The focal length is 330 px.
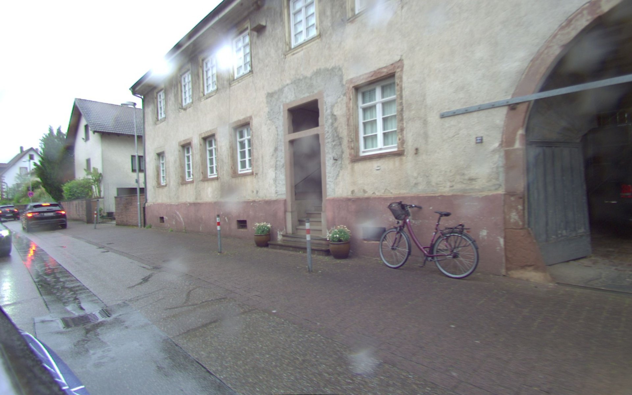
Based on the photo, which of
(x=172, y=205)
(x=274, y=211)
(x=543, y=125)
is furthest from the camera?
(x=172, y=205)

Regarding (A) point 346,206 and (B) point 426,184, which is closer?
(B) point 426,184

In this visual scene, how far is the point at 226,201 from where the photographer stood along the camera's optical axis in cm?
1079

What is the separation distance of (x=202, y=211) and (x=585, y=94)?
35.9 feet

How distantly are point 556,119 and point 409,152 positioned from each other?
7.42 feet

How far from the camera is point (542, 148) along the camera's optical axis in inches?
199

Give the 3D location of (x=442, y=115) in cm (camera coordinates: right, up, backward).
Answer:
(222, 133, -555)

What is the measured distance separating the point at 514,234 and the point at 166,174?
1366 cm

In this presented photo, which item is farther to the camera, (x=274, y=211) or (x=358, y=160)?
(x=274, y=211)

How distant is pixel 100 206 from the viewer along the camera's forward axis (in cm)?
2440

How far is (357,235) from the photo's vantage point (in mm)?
6891

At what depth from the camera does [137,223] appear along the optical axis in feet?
58.3

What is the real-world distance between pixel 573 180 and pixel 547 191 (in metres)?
0.65

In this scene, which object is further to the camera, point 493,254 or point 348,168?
point 348,168

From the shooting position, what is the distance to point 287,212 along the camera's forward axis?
8631 mm

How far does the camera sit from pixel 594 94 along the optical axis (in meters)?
5.59

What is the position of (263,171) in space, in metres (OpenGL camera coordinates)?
(-1.36, 0.69, -9.33)

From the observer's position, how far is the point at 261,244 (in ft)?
28.6

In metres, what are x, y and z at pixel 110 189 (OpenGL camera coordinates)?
(-15.26, 0.49, -24.92)

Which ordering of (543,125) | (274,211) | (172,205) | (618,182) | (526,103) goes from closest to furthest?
(526,103) → (543,125) → (618,182) → (274,211) → (172,205)

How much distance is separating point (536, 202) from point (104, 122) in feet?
94.0

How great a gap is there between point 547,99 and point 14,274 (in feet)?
35.6

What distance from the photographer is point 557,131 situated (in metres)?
5.26
